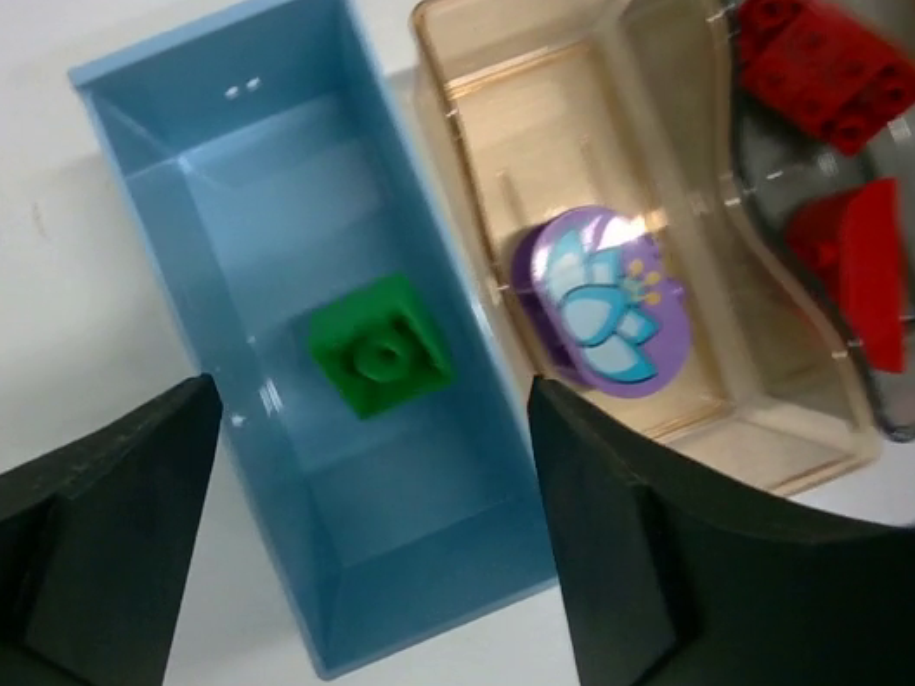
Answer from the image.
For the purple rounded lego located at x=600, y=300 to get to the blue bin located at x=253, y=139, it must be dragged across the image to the left.
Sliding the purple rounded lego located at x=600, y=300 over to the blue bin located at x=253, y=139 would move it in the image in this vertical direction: up.
